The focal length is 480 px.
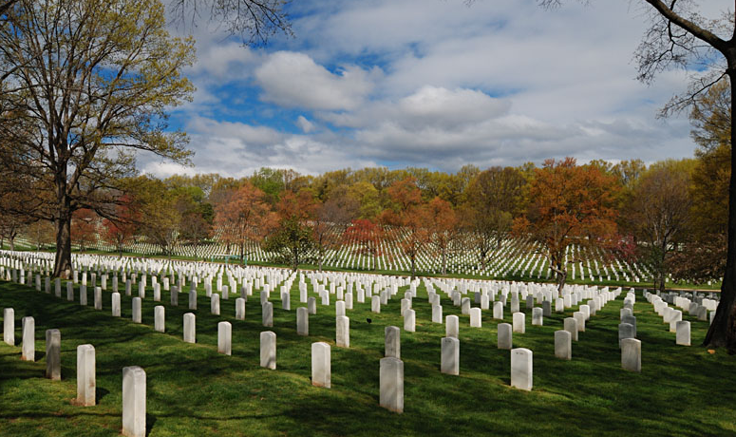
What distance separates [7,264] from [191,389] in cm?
2494

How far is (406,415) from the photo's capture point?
630cm

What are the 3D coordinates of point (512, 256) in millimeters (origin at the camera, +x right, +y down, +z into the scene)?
(16809, 4476, 55991)

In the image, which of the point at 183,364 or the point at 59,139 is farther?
the point at 59,139

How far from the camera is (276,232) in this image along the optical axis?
42269 mm

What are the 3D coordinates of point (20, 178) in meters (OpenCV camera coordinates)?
(-14.62, -1.70, 20.20)

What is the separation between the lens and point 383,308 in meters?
17.0

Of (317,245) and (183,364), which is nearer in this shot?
(183,364)

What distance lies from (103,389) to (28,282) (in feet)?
54.8

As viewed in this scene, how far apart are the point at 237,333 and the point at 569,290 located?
1809cm

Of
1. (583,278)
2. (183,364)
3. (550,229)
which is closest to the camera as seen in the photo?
(183,364)

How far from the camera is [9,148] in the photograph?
1902 centimetres

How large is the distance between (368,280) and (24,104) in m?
16.8

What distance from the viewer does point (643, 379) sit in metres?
8.27

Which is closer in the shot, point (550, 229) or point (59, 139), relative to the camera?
point (59, 139)

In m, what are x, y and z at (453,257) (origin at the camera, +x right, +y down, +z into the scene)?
(9.62, 4.43, 54.12)

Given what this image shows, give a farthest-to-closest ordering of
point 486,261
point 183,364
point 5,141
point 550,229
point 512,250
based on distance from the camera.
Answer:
point 512,250, point 486,261, point 550,229, point 5,141, point 183,364

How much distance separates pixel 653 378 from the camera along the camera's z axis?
8345 mm

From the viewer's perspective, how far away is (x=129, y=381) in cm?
517

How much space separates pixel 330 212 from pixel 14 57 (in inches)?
1977

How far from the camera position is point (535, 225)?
28380mm

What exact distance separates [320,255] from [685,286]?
95.0ft

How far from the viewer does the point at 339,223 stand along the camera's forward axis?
65201 millimetres
